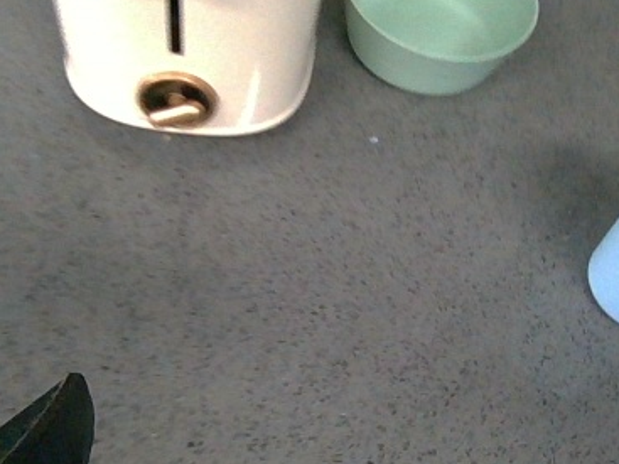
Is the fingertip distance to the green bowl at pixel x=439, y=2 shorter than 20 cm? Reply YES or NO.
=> NO
